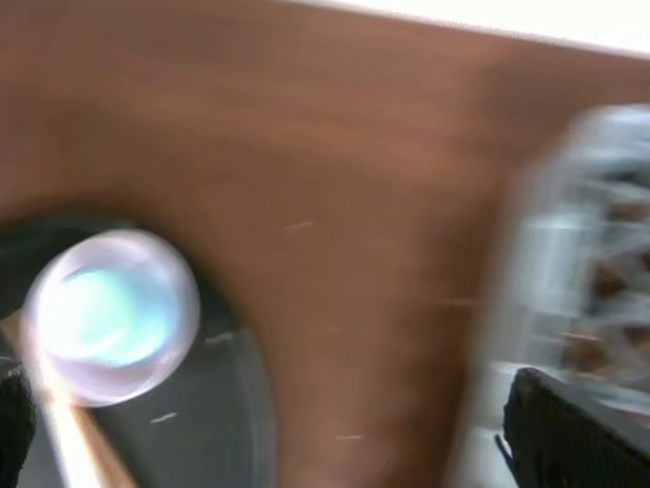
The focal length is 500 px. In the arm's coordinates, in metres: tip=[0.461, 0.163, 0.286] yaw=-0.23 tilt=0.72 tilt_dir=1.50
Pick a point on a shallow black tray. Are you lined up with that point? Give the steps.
Shallow black tray: at (192, 436)
Where the gripper would land if lowered vertically: (325, 362)
Gap right in the picture ≈ -0.099 m
Gap up in the picture ≈ -0.054 m
Picture right, in the arm's axes = (cos(yaw), sin(yaw)) = (cos(-0.23), sin(-0.23)) = (0.974, -0.228)
Picture up, in the arm's axes = (-sin(yaw), cos(yaw)) = (0.228, 0.974)
Move = gap right · picture right + gap up · picture up = -0.099 · (0.974, -0.228) + (-0.054) · (0.228, 0.974) = (-0.109, -0.030) m
Target = tip + move = (0.461, 0.163) + (-0.109, -0.030) = (0.352, 0.133) m
Length of the move = √((-0.109)² + (-0.030)²) = 0.113 m
Lined up (within 0.02 m)? 0.113 ≥ 0.02, so no
